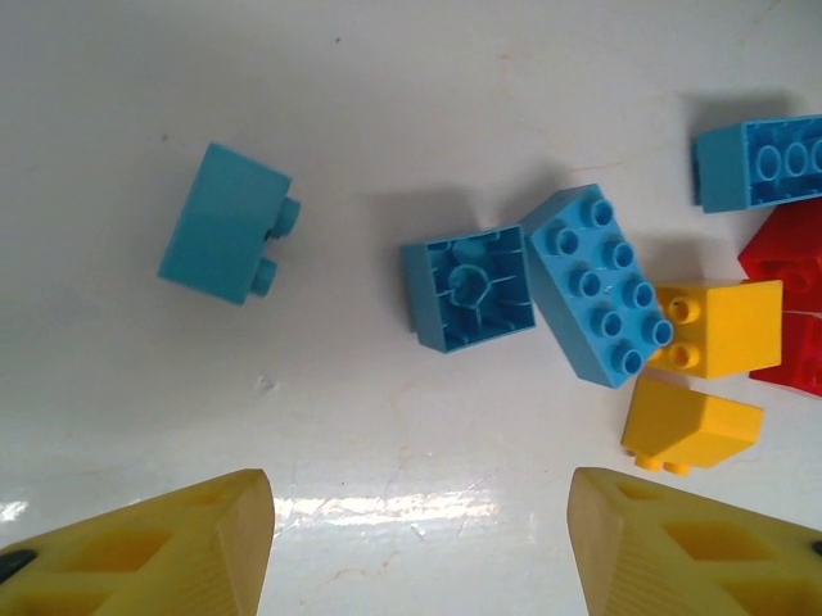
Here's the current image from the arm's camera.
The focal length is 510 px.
Teleop here, how wide is the blue lego at [238, 205] so I can set the jaws? (in m) Return JSON. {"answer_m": 0.018}
How wide does the hand have to open to take the blue brick at [469, 295]? (in m) Return JSON. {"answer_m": 0.035}
Give the 3D distance separating the blue brick at [469, 295] and the blue lego at [238, 205]. (in m) Return JSON. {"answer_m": 0.073}
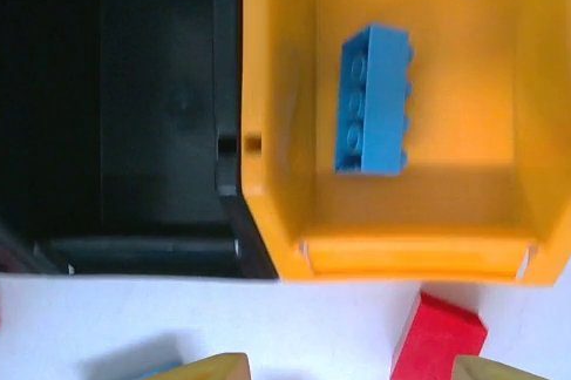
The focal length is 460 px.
Give the 3D distance separating the blue brick at [376, 56] and the yellow plastic bin at [494, 197]. (in m) Return JSON. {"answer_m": 0.088}
